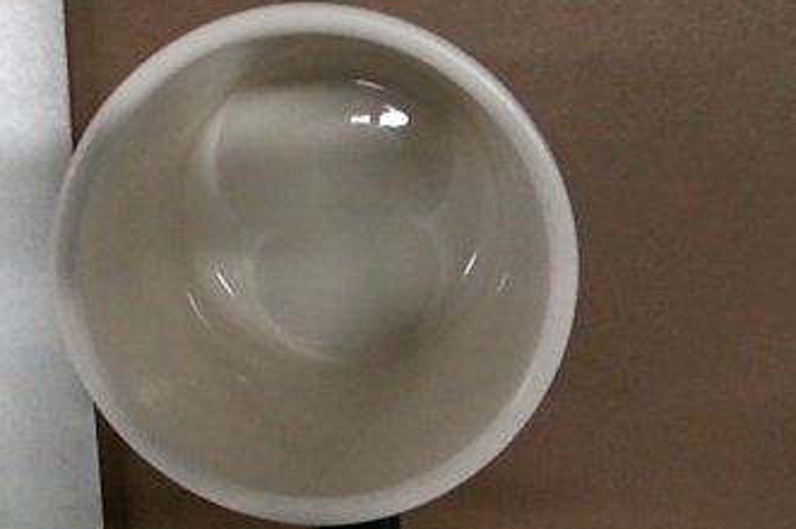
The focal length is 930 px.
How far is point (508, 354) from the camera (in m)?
0.19
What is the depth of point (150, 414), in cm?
18.9
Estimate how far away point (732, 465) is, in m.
0.26
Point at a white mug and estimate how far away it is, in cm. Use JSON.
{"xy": [313, 268], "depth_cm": 25.2}
